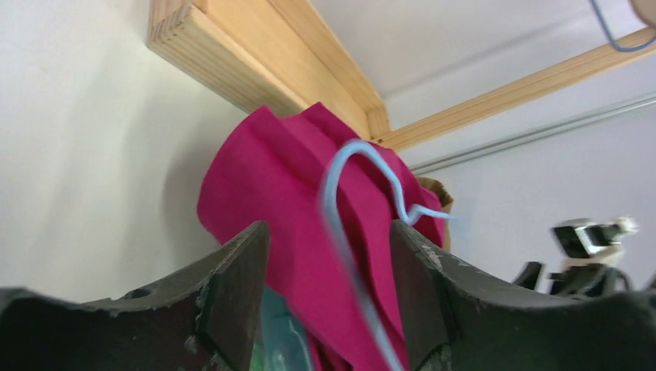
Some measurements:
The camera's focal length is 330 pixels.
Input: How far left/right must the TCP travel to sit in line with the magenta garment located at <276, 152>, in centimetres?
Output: left by 3.6 cm
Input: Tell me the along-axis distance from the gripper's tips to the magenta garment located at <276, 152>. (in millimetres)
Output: 82 mm
